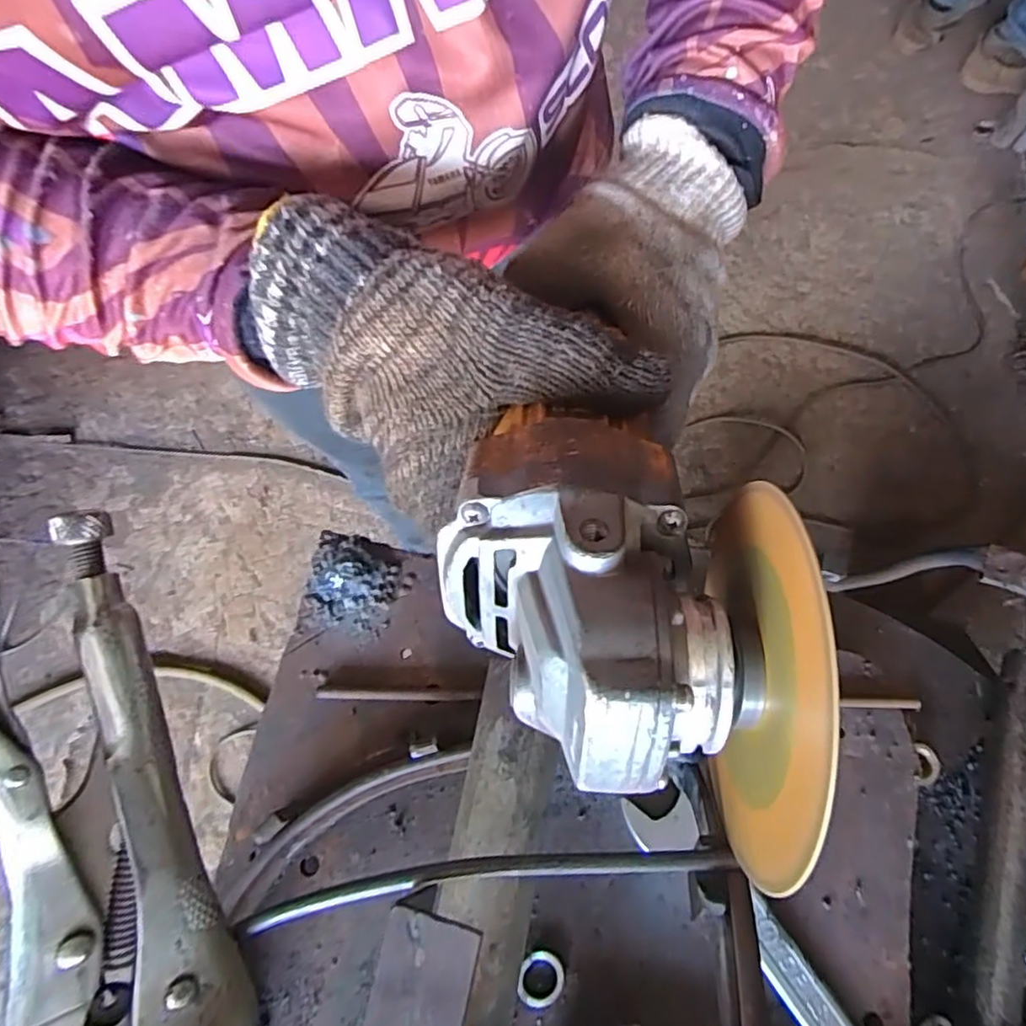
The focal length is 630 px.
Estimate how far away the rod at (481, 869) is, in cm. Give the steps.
Edge pixels: (244, 920), (727, 850)
True span ≈ 14.0 cm
Span in the image = √((727 - 244)² + (920 - 850)²) = 488 px
Distance from the camera = focal length · true span / span in the image = 630 · 14.0 / 488 = 18.1 cm
